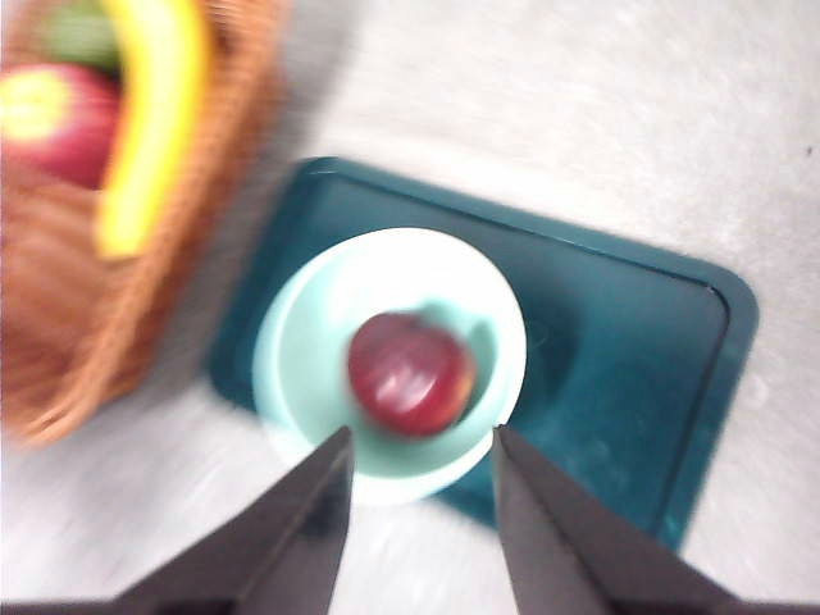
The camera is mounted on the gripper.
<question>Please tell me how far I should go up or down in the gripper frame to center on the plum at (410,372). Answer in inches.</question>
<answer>1.8 in down.</answer>
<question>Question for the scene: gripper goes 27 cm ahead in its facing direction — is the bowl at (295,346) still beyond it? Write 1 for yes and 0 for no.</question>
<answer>0</answer>
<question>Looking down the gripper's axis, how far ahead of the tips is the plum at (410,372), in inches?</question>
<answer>~4.7 in.</answer>
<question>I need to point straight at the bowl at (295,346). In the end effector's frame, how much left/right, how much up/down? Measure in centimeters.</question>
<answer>6.2 cm to the left, then 4.9 cm down.</answer>
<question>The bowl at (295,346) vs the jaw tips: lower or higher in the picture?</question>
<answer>Higher.</answer>
